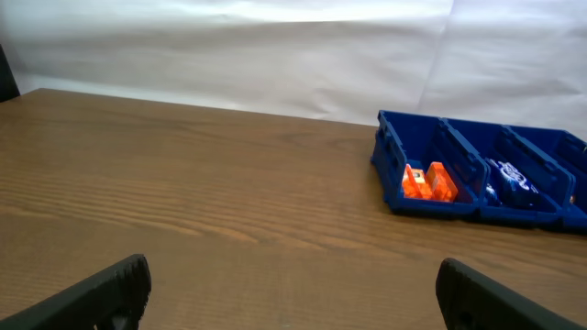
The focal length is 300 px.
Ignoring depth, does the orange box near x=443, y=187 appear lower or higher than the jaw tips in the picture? higher
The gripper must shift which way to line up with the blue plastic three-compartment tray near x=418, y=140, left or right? right
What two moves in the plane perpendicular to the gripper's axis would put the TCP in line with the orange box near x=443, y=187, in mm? right by 180 millimetres / down by 117 millimetres
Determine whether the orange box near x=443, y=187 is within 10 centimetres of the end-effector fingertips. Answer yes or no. no
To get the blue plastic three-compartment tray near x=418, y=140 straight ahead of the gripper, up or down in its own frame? down
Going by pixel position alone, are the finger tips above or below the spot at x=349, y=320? above
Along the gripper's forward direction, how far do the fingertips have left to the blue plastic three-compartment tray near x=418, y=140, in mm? ~382 millimetres
